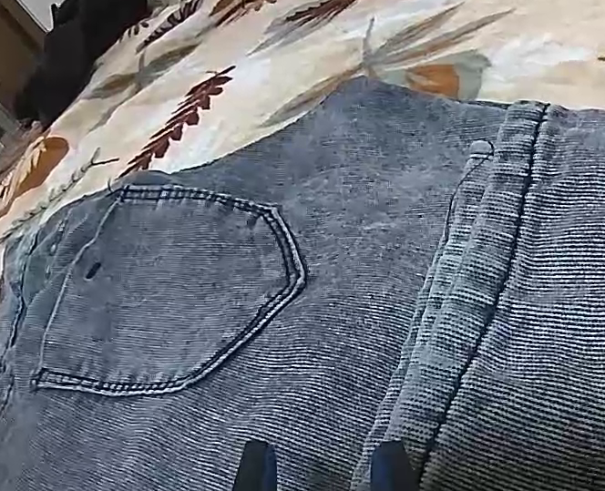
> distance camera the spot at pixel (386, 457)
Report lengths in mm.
It's about 105 mm away.
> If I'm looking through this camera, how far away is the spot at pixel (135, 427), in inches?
Around 7.7 in.
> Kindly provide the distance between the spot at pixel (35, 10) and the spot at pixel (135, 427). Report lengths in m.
Best guess: 1.426 m.
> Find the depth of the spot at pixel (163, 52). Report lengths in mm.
I'd say 642 mm.
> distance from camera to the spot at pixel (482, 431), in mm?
Close to 129 mm.
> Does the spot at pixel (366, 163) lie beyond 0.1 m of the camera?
yes
